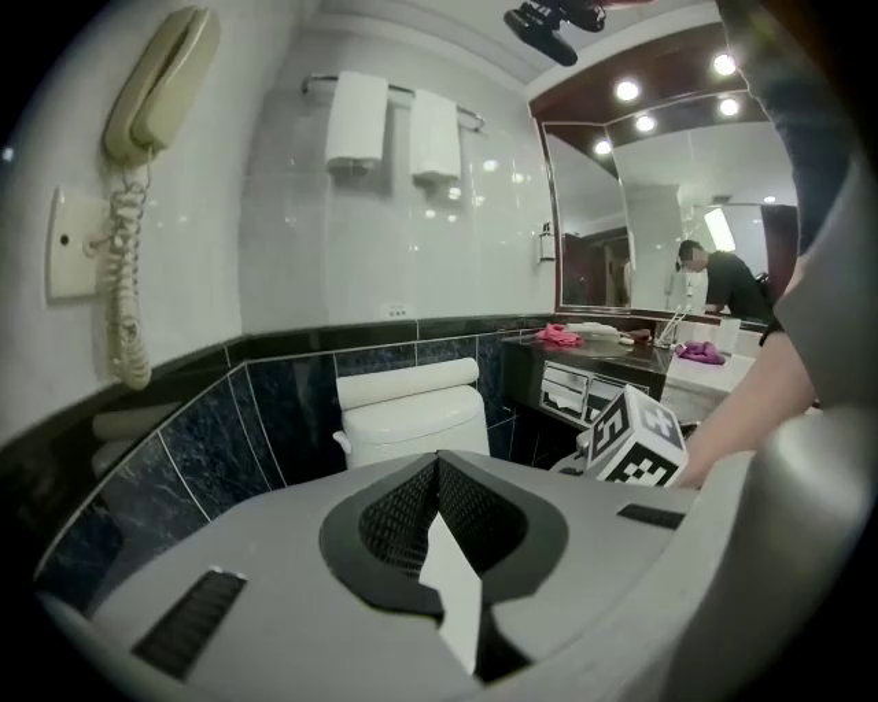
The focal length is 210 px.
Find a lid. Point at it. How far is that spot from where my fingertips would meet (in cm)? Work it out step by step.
Where the fingertips would meet: pixel (449, 443), depth: about 11.0 cm
Lid: pixel (409, 417), depth: about 45.1 cm
Forward = object depth - fingertip depth = 45.1 - 11.0 = 34.1 cm
Right of the fingertips: about -6.7 cm
Down from the fingertips: about 10.3 cm
Straight-line distance = sqrt(forward^2 + right^2 + down^2) = sqrt(34.1^2 + (-6.7)^2 + 10.3^2) = 36.2 cm
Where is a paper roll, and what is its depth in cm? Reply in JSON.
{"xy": [358, 391], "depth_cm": 48.8}
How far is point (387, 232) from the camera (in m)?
0.51
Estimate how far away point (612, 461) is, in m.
0.12
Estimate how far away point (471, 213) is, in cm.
61.8
